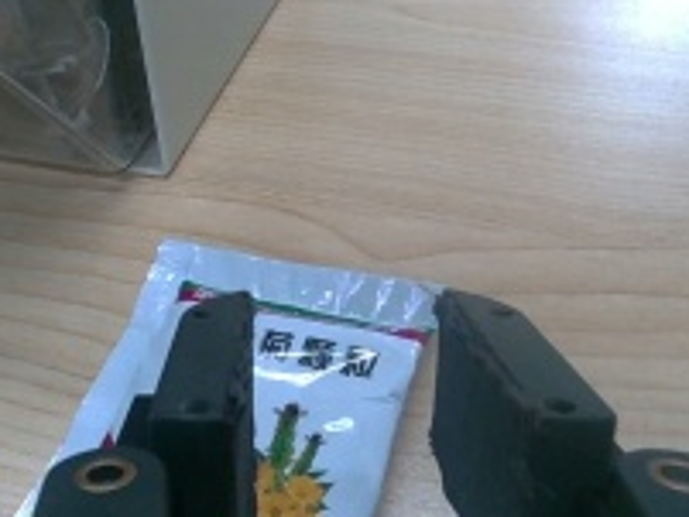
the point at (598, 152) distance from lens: 20.4 cm
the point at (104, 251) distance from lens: 19.2 cm
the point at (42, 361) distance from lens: 17.0 cm
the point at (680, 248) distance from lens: 18.2 cm
